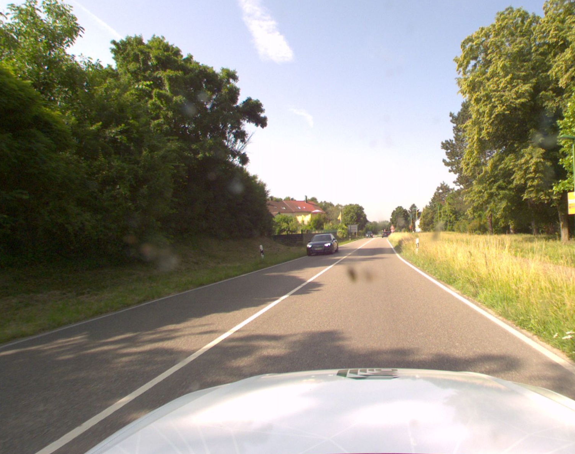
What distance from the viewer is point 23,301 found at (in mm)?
11130

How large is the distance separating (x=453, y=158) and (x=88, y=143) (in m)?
46.8

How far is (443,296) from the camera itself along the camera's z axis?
777cm

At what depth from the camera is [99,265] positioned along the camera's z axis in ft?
50.0

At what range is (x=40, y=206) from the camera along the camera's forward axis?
44.5 ft

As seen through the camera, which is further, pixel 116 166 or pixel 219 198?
pixel 219 198

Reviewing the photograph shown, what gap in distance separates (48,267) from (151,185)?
426 centimetres

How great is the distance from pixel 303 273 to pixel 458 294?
275 inches

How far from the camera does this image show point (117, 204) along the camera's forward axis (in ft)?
49.7

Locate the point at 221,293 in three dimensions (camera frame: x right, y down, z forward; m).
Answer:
(-1.64, 1.77, 10.57)

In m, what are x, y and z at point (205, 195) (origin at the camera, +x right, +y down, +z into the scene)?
(-4.52, -1.85, 23.55)

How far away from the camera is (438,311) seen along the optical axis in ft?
21.3

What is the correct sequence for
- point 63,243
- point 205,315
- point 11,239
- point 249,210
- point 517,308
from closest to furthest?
point 517,308 < point 205,315 < point 11,239 < point 63,243 < point 249,210

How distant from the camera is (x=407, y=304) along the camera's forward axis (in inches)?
283

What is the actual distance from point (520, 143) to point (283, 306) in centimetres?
2811

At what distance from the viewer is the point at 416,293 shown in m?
8.31

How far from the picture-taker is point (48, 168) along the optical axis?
11775mm

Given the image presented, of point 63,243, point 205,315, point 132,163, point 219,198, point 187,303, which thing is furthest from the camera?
point 219,198

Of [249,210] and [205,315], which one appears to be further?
[249,210]

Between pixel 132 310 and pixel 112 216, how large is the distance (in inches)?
263

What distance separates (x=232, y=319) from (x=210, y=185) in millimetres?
20232

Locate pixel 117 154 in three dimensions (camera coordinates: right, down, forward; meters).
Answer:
(-6.76, -2.98, 17.25)

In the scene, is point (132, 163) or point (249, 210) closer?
point (132, 163)
